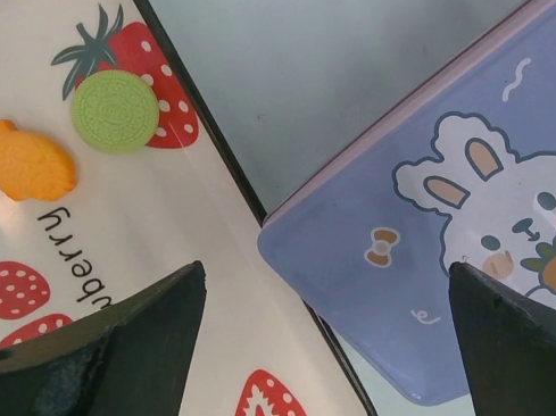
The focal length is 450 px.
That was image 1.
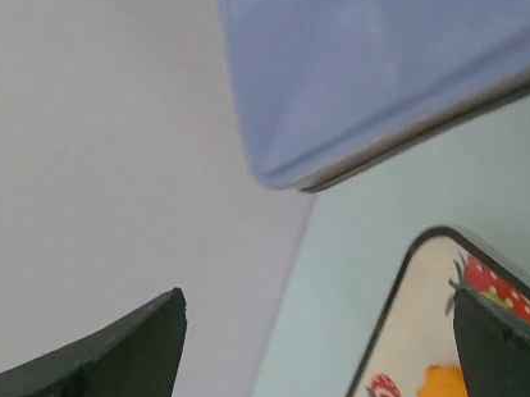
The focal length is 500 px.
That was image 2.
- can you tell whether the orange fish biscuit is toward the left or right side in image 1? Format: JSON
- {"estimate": "left"}
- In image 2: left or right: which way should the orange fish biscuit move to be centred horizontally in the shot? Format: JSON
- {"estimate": "left"}
